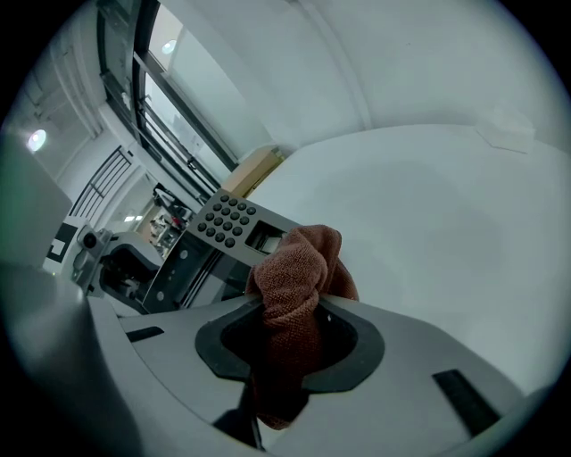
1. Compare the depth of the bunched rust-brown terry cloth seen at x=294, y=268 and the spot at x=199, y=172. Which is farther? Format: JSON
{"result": "spot at x=199, y=172"}
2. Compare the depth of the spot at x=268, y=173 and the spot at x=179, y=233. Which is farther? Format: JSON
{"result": "spot at x=179, y=233"}
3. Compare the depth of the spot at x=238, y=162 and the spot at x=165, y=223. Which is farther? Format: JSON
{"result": "spot at x=165, y=223"}
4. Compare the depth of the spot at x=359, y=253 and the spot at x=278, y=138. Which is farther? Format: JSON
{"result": "spot at x=278, y=138"}
